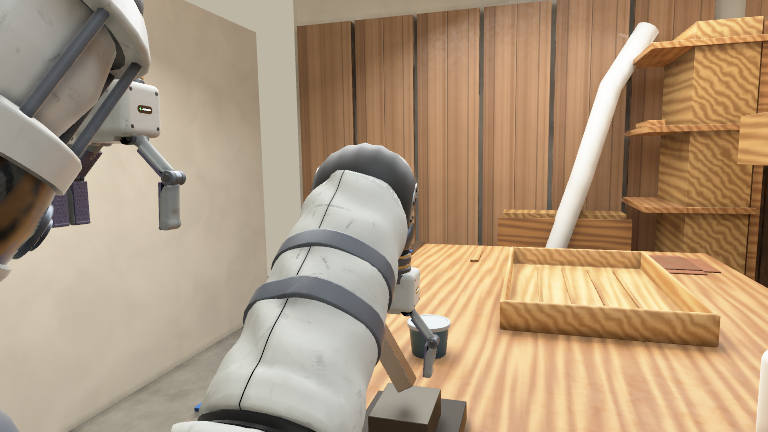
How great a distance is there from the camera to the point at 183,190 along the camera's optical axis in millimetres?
2955

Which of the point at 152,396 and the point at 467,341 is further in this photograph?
the point at 152,396

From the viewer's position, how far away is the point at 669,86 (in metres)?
2.723

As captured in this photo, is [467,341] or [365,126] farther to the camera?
[365,126]

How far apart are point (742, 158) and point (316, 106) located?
8.522 ft

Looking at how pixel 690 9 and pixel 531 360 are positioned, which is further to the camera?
pixel 690 9

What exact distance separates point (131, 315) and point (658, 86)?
3309 mm

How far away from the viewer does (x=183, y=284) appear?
297.0cm

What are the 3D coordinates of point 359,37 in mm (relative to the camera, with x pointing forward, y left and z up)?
(3426, 173, 1264)

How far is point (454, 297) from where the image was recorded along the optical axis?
157.0cm

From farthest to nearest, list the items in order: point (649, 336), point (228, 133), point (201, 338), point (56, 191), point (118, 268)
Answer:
point (228, 133) > point (201, 338) > point (118, 268) > point (649, 336) > point (56, 191)

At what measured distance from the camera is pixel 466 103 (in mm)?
3272

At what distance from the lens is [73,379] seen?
7.403ft

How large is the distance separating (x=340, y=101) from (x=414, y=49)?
2.100 ft

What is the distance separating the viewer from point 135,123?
0.475 meters

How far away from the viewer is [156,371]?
2.765 meters

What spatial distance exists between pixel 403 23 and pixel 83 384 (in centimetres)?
283.2

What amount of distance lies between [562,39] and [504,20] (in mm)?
387

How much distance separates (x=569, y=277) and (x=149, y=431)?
1.972m

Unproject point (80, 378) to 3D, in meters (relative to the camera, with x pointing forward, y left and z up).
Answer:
(2.292, 1.438, -0.770)

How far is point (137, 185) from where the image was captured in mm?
2606

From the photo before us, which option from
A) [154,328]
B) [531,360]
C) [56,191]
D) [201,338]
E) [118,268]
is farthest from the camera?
[201,338]

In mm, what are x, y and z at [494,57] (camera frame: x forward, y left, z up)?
(3185, -727, 1043)
